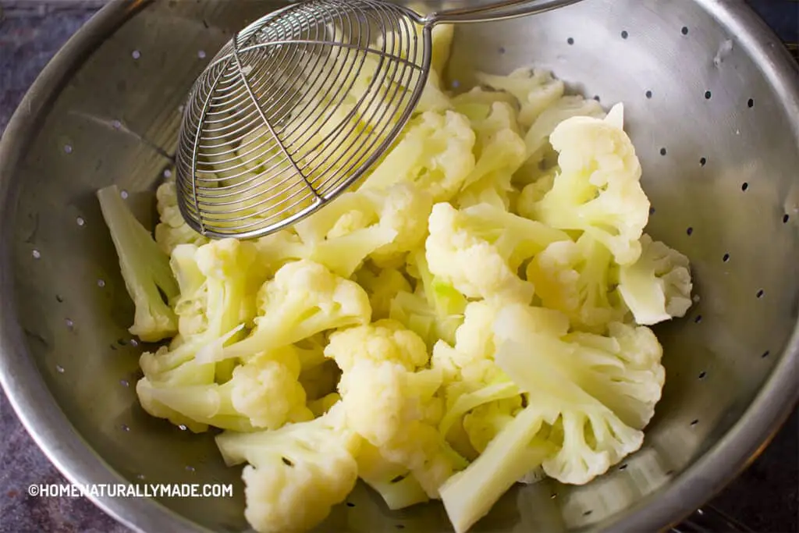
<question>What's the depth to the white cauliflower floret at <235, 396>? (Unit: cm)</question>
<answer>33.4cm</answer>
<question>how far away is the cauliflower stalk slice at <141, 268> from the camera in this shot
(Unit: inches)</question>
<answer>14.4in</answer>
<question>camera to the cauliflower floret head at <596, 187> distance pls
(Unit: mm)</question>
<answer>361mm</answer>
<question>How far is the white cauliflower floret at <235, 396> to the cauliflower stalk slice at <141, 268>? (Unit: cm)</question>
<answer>6.6cm</answer>
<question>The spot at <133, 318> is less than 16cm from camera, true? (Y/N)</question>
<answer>N</answer>
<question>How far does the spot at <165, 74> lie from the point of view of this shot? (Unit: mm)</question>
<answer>387mm</answer>
